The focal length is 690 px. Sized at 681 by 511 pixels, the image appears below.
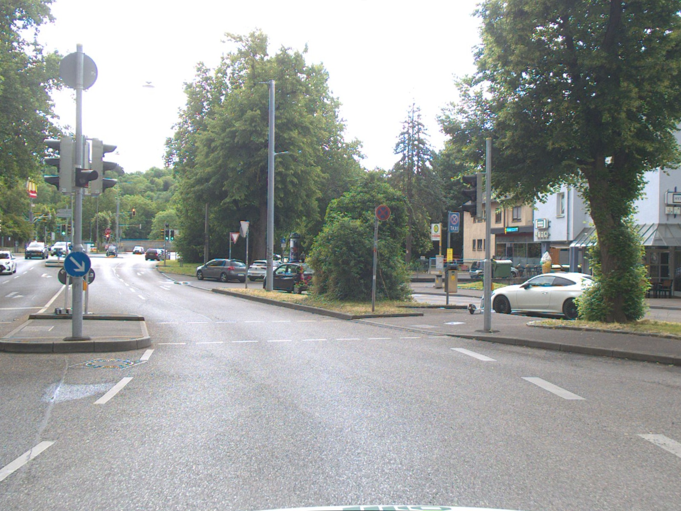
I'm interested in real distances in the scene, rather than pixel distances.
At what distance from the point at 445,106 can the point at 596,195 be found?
4234 millimetres

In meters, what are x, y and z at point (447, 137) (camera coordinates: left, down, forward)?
(-2.75, -2.90, 17.63)

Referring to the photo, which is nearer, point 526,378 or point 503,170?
point 526,378

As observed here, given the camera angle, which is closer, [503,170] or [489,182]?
[489,182]

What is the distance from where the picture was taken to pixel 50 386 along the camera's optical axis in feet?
27.1

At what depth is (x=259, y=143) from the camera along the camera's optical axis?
5028 cm

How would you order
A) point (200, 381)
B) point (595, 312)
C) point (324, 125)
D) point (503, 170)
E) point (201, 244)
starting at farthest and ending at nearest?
point (201, 244) → point (324, 125) → point (503, 170) → point (595, 312) → point (200, 381)

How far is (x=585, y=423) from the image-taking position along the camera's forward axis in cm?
663

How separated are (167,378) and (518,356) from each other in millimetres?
5783

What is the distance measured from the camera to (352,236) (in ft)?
72.5

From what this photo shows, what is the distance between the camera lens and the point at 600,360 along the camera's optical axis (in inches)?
433

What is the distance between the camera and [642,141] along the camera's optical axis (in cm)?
1524

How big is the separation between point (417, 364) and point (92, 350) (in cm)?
514

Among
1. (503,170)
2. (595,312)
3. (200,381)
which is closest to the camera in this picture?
(200,381)

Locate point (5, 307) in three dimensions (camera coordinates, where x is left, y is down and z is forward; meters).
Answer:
(9.73, 1.44, 20.30)

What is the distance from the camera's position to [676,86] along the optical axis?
15900 millimetres

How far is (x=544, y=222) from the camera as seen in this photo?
41.4 metres

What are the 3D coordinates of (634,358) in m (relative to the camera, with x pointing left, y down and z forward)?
(-4.72, 1.57, 10.90)

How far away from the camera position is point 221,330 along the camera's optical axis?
49.5ft

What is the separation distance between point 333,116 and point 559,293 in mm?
49043

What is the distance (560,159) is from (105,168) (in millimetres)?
10034

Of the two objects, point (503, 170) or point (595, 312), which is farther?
point (503, 170)

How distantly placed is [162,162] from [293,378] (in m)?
60.9
